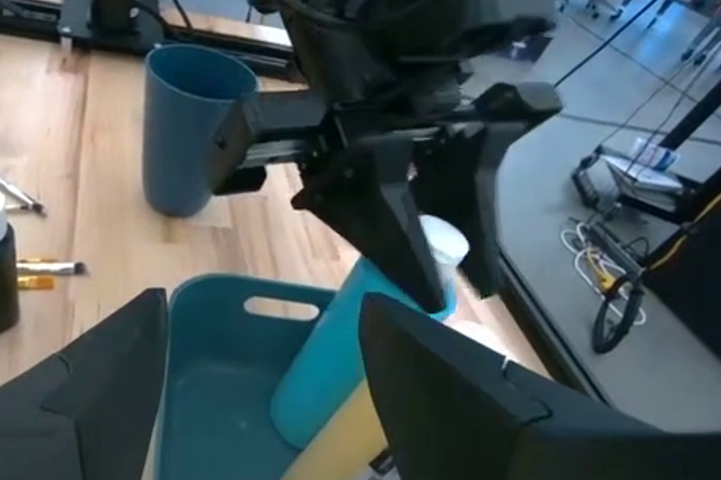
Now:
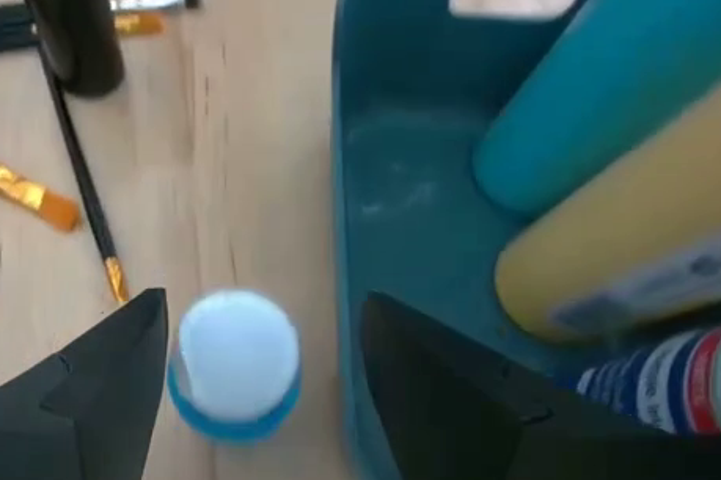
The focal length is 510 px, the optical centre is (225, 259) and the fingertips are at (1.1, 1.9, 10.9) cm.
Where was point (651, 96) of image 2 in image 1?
[344, 383]
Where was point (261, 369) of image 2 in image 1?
out of view
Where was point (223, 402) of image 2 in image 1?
out of view
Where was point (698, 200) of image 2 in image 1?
[348, 453]
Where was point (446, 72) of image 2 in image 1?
[248, 344]
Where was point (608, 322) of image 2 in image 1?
out of view
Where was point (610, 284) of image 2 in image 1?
out of view
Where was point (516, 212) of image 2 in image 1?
[293, 446]
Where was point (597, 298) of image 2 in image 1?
out of view
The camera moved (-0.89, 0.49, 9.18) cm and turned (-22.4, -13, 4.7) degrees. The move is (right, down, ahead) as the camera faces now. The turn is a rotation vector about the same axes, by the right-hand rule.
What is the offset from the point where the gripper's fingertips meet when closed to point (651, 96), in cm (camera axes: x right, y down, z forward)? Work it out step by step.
In image 1: (344, 383)
Lens distortion: small
Without the rotation = (344, 383) rotated by (22.4, 13, -4.7) degrees = (476, 166)
Disparity in x = 476 - 651 = -175 px
Pixels from centre = 476 - 225 = 251 px
Depth = (focal length · move right - pixels from centre · move ahead) / disparity = (510 · (-0.89) - 251 · 9.18) / (-175) = (-453.9 - 2304.18) / (-175) = -2758.08 / (-175) = 15.8 cm
Right of the camera ≈ 13.4 cm
Down from the camera ≈ -5.1 cm
Offset = (right, down, depth) - fingertips = (13.4, -5.1, 15.8) - (1.1, 1.9, 10.9) = (12.3, -7.0, 4.9) cm
Between the fingers? no
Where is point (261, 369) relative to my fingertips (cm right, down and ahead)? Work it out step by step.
In image 1: out of view, so can't triangulate
Depth by eye ≈ 10.4 cm
Right of the camera = (x - centre x) · depth / focal length = (261 - 225) · 10.4 / 510 = 0.7 cm
Down from the camera = (y - centre y) · depth / focal length = (369 - 259) · 10.4 / 510 = 2.2 cm
Offset = (right, down, depth) - fingertips = (0.7, 2.2, 10.4) - (1.1, 1.9, 10.9) = (-0.4, 0.3, -0.5) cm
Between the fingers? yes
